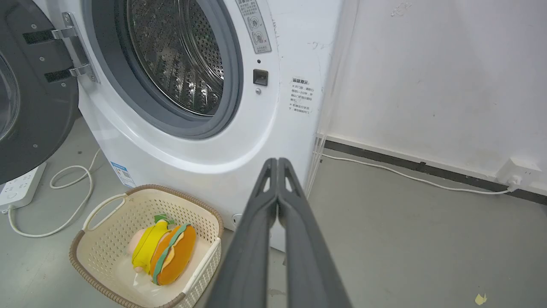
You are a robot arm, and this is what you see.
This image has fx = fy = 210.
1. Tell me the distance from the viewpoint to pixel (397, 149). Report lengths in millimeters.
824
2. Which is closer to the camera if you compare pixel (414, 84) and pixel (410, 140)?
pixel (414, 84)
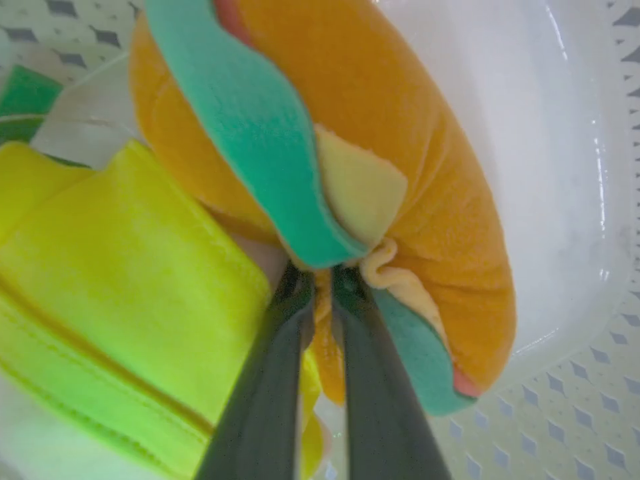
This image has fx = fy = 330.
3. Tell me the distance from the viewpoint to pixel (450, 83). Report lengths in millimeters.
123
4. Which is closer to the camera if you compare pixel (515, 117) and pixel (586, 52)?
pixel (586, 52)
